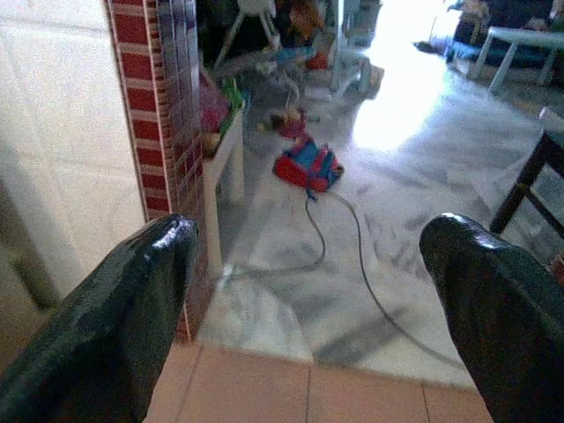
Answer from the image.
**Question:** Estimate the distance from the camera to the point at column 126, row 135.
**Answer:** Approx. 0.567 m.

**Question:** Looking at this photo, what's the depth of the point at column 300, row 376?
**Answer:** Approx. 0.842 m.

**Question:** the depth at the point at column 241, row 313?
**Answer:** Approx. 0.953 m.

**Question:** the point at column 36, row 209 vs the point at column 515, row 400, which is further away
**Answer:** The point at column 36, row 209.

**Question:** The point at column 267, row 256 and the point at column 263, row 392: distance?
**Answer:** Approx. 0.407 m.

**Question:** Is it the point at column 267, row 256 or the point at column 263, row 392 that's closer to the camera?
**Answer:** The point at column 263, row 392.

